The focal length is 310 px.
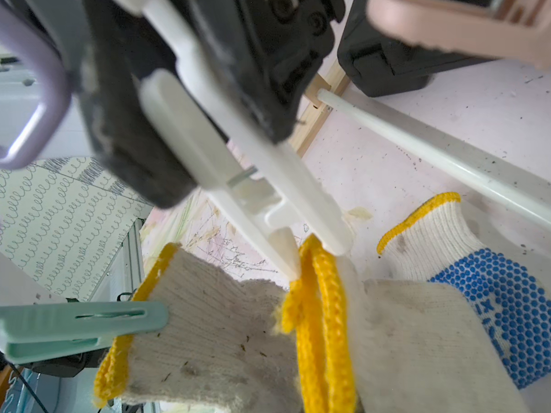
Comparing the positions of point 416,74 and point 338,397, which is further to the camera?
point 416,74

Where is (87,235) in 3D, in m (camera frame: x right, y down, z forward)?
(-0.409, 0.063, 0.763)

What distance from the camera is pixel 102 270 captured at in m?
0.820

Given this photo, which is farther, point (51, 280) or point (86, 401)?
point (51, 280)

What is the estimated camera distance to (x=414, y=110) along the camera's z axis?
268mm

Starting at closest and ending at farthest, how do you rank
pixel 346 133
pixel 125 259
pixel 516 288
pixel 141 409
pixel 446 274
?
1. pixel 516 288
2. pixel 446 274
3. pixel 346 133
4. pixel 141 409
5. pixel 125 259

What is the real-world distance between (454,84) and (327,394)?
266 mm

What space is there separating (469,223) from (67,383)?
855 millimetres

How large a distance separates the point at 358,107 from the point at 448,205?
171 millimetres

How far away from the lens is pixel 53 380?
75.8 cm

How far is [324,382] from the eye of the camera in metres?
0.066

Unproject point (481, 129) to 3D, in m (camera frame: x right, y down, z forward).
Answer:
(0.157, -0.055, 0.213)

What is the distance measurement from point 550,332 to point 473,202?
0.302 feet

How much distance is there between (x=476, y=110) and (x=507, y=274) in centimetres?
12.9

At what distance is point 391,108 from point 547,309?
8.21 inches

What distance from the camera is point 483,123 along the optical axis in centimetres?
21.4

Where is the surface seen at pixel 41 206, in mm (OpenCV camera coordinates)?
(-455, 2, 699)

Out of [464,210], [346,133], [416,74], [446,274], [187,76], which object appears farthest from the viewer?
[346,133]

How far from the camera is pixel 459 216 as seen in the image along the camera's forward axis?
0.609 feet

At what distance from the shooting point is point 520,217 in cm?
17.6

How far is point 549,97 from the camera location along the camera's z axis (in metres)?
0.184

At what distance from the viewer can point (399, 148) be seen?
0.268 metres

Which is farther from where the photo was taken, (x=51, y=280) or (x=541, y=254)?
(x=51, y=280)
